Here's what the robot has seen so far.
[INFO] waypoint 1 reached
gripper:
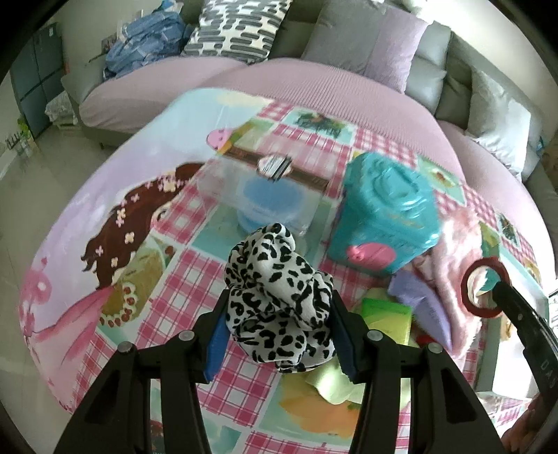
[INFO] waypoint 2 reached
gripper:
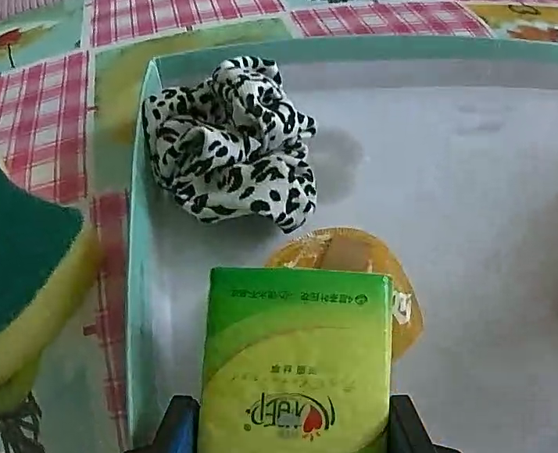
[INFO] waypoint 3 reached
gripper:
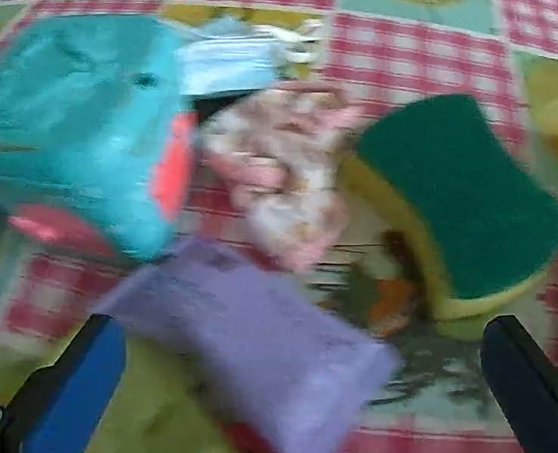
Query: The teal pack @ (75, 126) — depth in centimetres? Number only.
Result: 13.2
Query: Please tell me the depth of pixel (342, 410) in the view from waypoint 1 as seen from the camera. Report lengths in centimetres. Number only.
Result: 13.0
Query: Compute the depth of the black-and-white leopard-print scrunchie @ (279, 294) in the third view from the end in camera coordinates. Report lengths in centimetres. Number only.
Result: 8.8
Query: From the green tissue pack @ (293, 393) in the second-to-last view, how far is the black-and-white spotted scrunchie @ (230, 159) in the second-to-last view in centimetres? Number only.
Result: 8.2
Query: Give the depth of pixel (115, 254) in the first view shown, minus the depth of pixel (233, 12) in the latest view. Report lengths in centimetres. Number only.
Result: -11.2
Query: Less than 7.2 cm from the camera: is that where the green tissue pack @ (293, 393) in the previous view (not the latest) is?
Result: no
